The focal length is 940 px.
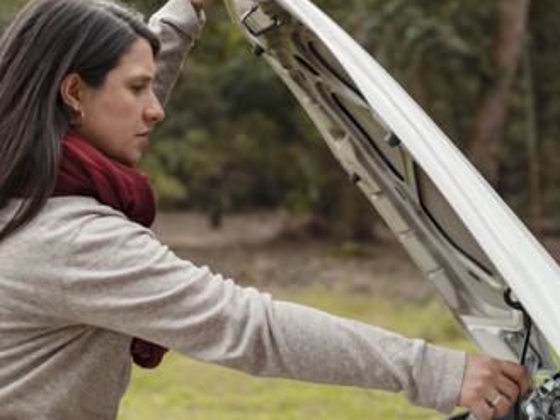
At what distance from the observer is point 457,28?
16758mm

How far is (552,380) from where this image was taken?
2121 mm

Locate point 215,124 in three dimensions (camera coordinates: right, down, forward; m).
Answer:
(-1.65, -2.16, 24.05)

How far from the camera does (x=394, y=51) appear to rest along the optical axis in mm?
16628

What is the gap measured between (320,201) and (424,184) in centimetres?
2232

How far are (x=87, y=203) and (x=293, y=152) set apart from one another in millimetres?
24203

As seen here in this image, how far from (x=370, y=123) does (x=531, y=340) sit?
1.96 ft

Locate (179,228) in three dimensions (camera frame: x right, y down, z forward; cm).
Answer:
(-315, 59, 2952)

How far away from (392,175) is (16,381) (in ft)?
3.22

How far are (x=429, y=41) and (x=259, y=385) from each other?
7.69m

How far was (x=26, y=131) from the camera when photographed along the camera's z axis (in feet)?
5.26

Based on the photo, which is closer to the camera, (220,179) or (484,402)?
(484,402)

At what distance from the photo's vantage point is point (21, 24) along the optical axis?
1.71 m

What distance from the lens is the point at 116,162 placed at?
174 centimetres

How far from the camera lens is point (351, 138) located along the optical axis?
220cm

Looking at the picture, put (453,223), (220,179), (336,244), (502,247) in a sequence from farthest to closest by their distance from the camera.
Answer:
(220,179), (336,244), (453,223), (502,247)

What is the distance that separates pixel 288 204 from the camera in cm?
2753

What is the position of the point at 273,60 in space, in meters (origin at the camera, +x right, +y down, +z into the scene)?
(-0.02, -0.36, 2.27)

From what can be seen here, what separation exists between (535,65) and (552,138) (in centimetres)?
258

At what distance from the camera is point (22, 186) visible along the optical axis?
1599 mm

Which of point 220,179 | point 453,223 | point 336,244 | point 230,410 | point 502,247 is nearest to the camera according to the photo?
point 502,247

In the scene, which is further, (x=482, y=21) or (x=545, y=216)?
(x=545, y=216)

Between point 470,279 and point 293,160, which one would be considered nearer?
point 470,279
